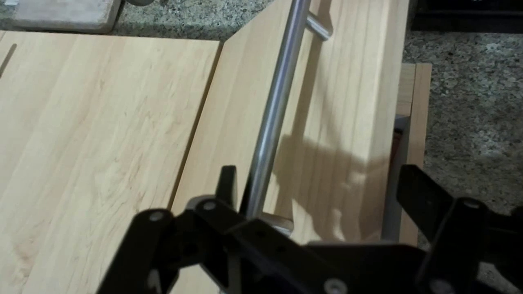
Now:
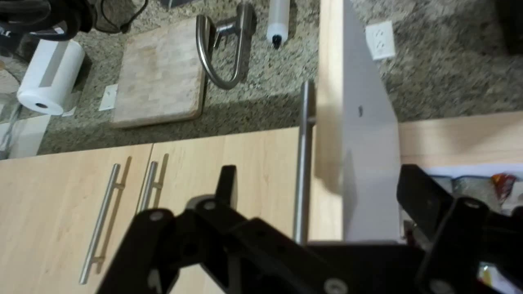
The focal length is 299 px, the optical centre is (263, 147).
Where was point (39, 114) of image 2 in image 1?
out of view
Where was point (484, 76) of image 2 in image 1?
hidden
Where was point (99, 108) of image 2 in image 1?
[5, 3]
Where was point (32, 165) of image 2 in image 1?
out of view
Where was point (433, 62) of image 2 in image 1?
hidden
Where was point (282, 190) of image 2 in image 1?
[111, 99]
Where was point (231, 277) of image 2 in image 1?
on the gripper
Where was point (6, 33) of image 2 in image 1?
out of view
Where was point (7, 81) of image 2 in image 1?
out of view
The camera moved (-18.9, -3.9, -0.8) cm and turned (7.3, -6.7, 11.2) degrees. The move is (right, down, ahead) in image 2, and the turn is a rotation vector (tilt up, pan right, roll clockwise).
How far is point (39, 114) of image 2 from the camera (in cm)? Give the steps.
Match in image 1: out of view, so can't triangulate
Depth by eye ≈ 143.3 cm
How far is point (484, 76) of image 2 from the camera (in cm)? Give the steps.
Match in image 1: hidden, so can't triangulate
Depth by eye ≈ 67.6 cm
